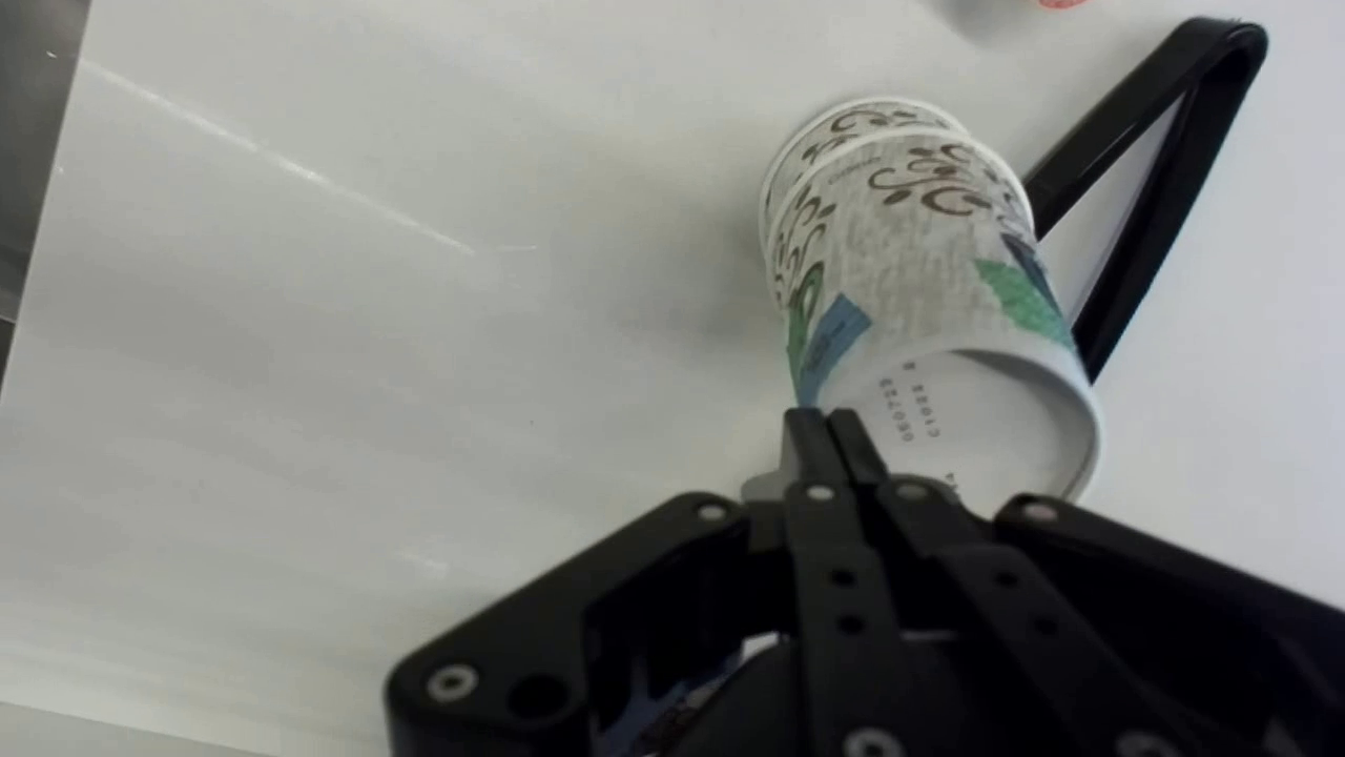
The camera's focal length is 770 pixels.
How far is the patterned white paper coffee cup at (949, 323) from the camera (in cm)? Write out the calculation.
True size ≈ 6.4 cm
Endpoints: (793, 378), (1049, 288)
Size in pixels = sqrt((1049 - 793)^2 + (378 - 288)^2) = 271 px
Distance = focal length * true size / size in pixels = 770 * 6.4 / 271 = 18.2 cm
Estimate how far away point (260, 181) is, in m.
0.27
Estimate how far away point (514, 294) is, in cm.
30.3
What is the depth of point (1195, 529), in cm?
42.3
